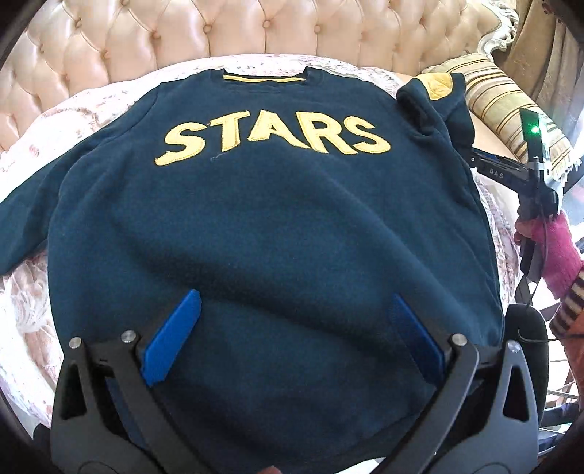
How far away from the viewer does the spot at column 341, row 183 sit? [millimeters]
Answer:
approximately 148 mm
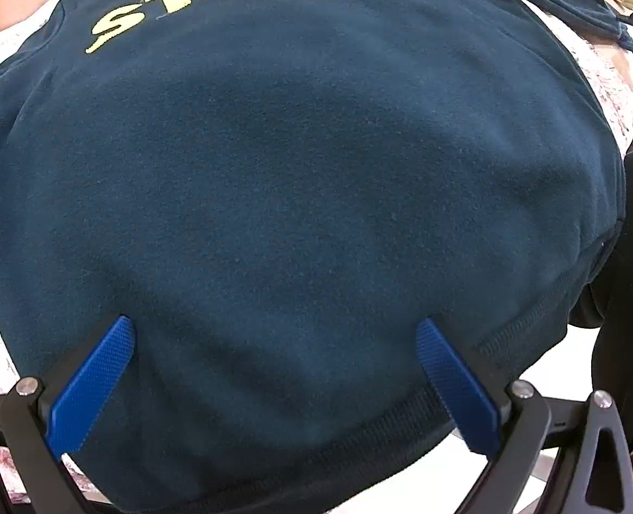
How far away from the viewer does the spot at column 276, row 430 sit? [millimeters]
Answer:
approximately 99 mm
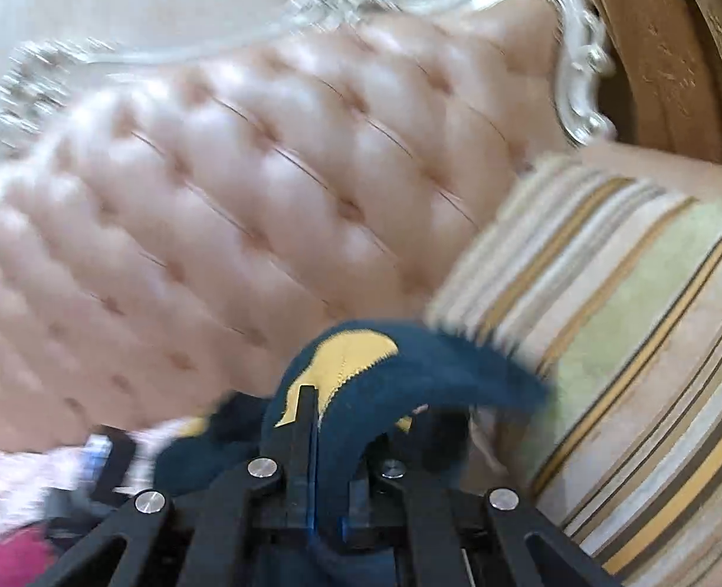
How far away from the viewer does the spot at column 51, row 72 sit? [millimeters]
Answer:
approximately 437 mm
